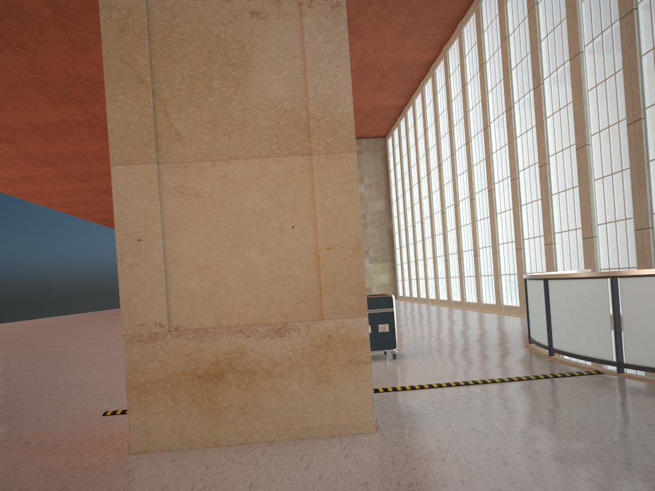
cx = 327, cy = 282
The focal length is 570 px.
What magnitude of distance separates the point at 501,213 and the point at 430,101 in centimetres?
1622

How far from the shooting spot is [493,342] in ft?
49.7

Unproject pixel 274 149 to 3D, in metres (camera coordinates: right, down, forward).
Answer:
(-0.67, -1.66, 7.06)

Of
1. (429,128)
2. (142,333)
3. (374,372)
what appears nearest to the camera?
(142,333)

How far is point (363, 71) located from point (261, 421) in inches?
1538

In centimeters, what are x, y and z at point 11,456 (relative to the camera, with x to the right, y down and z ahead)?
(-399, 220, 716)

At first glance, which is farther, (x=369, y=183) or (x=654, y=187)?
(x=369, y=183)

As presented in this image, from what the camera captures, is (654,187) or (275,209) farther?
(654,187)

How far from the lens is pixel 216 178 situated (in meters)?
7.01

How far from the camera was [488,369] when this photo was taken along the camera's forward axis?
11039mm

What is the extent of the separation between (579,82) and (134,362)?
20.8m

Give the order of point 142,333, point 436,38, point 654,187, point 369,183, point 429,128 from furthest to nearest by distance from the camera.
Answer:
point 369,183 > point 429,128 > point 436,38 > point 654,187 > point 142,333

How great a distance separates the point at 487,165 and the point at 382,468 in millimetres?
28647

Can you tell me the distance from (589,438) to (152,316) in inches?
206

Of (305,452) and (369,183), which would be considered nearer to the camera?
(305,452)

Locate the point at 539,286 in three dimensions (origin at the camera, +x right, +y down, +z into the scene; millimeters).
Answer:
(4700, 78, 12546)

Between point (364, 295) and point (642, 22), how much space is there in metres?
16.6

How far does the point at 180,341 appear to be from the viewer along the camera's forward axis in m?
6.94

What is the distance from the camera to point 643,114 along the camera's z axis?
18.0m

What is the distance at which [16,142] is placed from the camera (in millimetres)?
53742

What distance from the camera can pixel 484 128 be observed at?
31.8 metres

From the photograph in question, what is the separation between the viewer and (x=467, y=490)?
16.3 ft

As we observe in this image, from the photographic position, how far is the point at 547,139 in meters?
24.7
